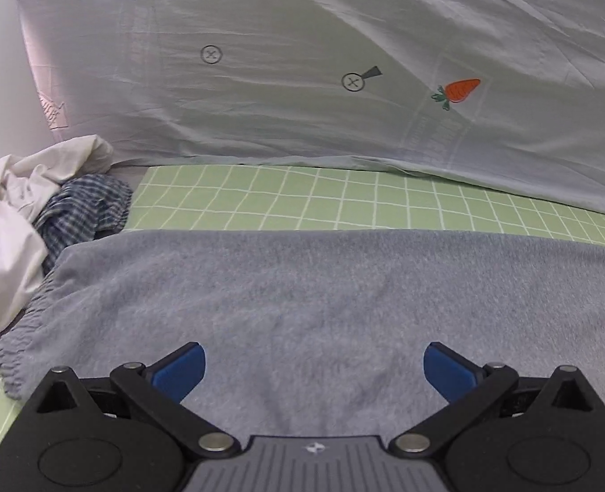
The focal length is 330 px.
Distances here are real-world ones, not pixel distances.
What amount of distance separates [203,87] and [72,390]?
1.444 ft

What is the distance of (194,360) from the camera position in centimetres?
11.9

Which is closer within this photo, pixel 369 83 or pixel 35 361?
pixel 35 361

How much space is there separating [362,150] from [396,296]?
26.5cm

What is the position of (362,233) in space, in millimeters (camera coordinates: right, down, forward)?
(55, -12, 302)

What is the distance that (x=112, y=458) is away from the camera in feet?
0.15

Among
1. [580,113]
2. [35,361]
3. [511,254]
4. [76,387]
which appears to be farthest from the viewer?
[580,113]

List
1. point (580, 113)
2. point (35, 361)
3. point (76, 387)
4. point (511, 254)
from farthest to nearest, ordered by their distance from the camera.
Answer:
point (580, 113) → point (511, 254) → point (35, 361) → point (76, 387)

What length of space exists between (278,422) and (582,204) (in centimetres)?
52.2

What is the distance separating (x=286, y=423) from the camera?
0.18m

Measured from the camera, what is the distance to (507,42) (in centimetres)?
30.6

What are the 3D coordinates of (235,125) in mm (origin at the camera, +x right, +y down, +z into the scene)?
(-96, -173, 447)

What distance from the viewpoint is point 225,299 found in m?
0.26

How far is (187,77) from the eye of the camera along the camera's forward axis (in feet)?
1.34

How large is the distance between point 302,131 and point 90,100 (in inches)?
15.67

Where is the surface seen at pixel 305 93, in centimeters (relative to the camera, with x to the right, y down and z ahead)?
(0.2, -20.2, 40.8)

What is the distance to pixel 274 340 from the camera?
8.83 inches

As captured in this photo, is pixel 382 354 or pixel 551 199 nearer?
pixel 382 354

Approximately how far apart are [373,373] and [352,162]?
1.013 ft

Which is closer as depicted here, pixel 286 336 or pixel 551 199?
pixel 286 336

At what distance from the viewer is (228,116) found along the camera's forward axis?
440 millimetres

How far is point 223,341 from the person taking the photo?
22.3 cm

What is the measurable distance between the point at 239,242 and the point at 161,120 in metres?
0.29
